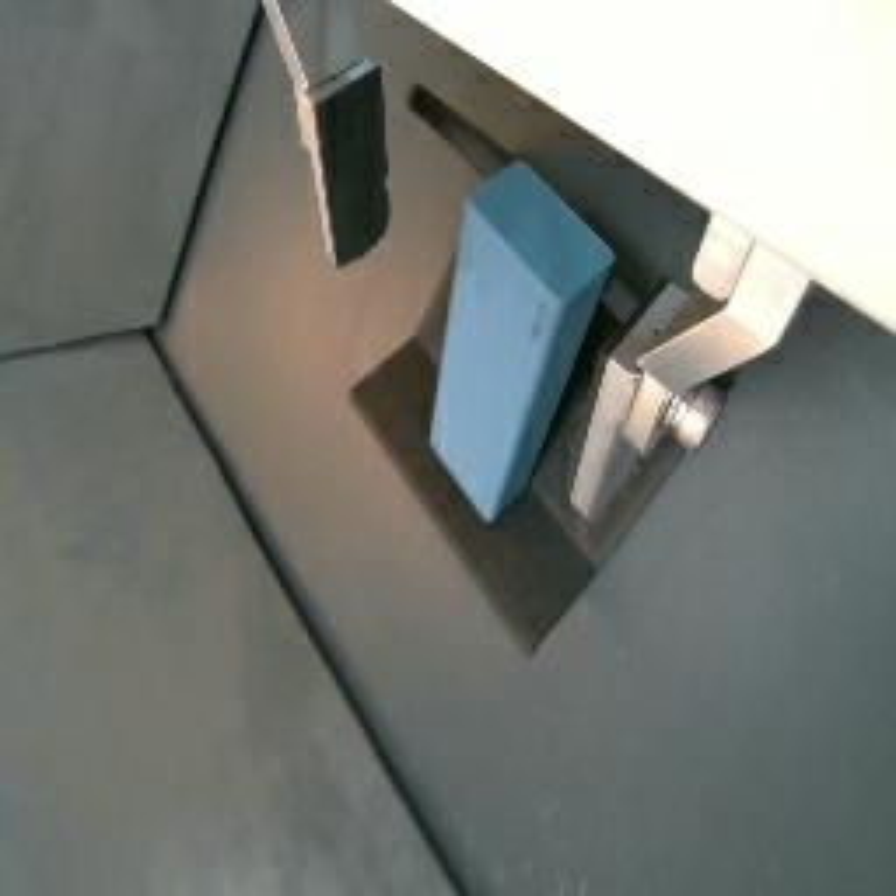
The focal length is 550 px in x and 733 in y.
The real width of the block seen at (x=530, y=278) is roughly 43 millimetres.
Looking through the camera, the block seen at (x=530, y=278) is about 153 millimetres away.
